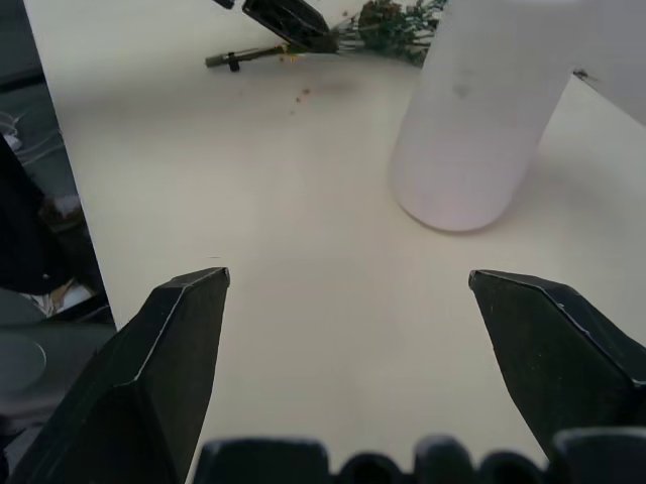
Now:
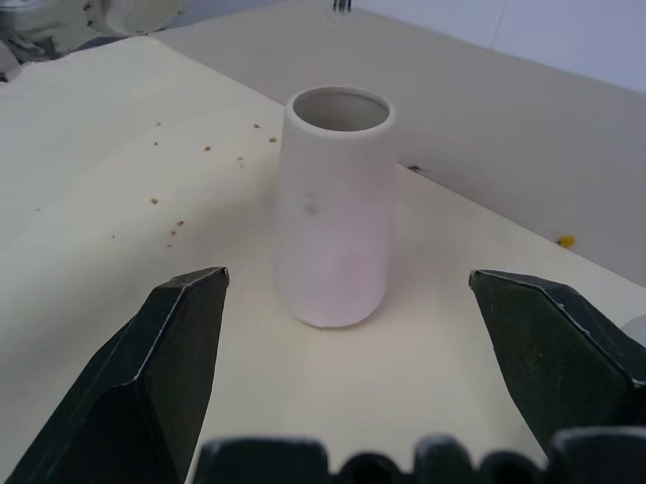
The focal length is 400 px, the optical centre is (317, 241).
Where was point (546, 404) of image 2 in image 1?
on the gripper
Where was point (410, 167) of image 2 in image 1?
[576, 73]
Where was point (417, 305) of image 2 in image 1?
[539, 228]
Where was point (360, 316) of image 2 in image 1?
[475, 224]
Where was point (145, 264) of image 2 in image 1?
[267, 125]
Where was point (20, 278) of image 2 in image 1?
[156, 116]
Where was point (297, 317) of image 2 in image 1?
[407, 209]
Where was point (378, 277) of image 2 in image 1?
[508, 187]
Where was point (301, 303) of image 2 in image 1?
[416, 195]
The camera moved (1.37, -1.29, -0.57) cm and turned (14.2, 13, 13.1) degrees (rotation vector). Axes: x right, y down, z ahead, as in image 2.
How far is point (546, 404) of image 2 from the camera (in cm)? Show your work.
Match in image 1: it moves with the camera, so can't triangulate
Depth ≈ 7.3 cm
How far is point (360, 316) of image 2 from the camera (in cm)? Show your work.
Match in image 1: (475, 224)
Lens distortion: small
Without the rotation = (475, 224) rotated by (-14.2, -13, -13.1) degrees = (382, 298)
Parallax in x = 382 - 360 = 22 px
Pixels from centre = 382 - 317 = 65 px
Depth = (focal length * move right - pixels from centre * move ahead) / parallax = (400 * 1.37 - 65 * (-0.57)) / 22 = (548 - (-37.05)) / 22 = 585.05 / 22 = 26.6 cm
